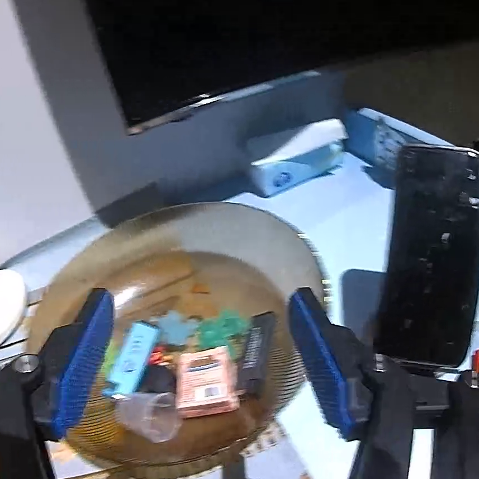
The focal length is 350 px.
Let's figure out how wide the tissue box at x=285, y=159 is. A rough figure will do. roughly 7 centimetres
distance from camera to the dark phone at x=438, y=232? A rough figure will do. roughly 20 centimetres
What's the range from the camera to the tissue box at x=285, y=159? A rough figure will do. roughly 45 centimetres
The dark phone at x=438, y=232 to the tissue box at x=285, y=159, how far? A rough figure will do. roughly 27 centimetres
